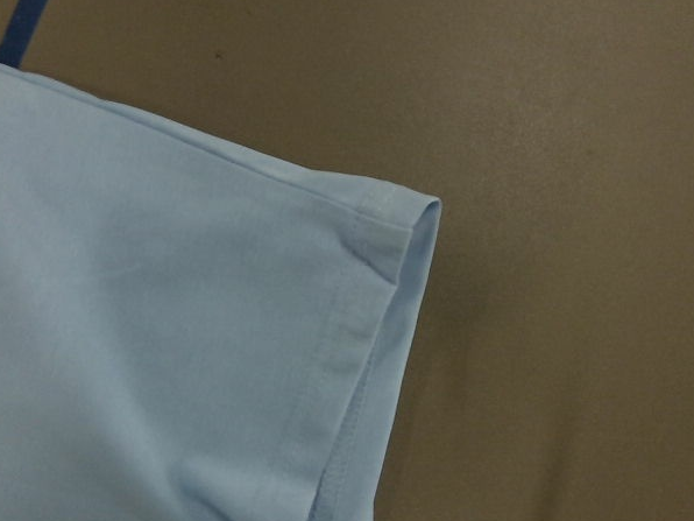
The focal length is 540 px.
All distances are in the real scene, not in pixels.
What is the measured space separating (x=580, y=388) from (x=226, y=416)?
134 millimetres

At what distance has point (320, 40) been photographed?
0.700ft

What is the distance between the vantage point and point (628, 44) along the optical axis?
0.223 metres

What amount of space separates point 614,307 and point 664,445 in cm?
5.6

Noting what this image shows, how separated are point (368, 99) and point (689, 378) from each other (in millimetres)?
166

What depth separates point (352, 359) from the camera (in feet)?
0.648

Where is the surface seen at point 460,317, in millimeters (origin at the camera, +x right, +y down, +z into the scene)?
(43, 22, 206)

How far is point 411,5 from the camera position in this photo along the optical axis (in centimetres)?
21.7

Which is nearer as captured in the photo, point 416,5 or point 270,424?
point 270,424

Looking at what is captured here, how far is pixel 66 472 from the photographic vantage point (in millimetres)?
188

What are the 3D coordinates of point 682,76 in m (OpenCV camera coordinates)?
(0.139, -0.076, 0.224)

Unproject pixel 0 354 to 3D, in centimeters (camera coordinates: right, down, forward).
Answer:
(-12.4, 3.4, 19.0)

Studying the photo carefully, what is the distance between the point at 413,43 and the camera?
216 millimetres

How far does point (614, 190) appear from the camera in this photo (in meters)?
0.216

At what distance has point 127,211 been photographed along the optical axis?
7.82 inches

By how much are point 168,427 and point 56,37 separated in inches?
6.03

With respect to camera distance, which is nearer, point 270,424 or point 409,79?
point 270,424

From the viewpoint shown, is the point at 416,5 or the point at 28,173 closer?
the point at 28,173

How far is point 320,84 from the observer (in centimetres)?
21.1

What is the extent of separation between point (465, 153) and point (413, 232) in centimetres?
4.1

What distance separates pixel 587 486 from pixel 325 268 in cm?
12.9
